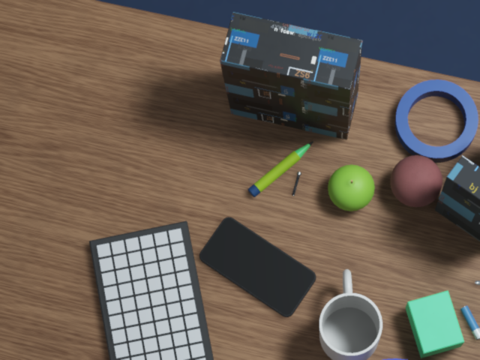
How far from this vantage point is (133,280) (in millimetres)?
1790

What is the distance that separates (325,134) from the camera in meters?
1.834

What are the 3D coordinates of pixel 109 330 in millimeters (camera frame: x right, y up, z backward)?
(-167, -192, -1776)

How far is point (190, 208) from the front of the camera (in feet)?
5.984

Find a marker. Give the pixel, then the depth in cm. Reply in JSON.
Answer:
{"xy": [277, 170], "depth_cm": 181.5}

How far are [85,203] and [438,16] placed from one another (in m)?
1.021

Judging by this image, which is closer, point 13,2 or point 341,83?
point 341,83

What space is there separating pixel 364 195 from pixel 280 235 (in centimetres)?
12.5

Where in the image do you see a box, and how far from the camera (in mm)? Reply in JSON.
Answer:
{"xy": [291, 75], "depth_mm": 1631}

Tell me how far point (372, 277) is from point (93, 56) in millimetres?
481

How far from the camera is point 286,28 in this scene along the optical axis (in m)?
1.646

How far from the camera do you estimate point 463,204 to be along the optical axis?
1.689 metres

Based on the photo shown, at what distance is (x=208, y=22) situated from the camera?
8.621 ft

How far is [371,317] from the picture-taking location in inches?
69.38

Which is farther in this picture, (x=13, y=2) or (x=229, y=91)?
(x=13, y=2)

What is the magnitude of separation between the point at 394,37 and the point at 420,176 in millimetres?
893

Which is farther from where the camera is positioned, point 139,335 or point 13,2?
point 13,2

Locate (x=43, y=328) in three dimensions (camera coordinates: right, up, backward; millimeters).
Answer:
(-255, -192, -1796)

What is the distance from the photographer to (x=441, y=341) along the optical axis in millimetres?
1714
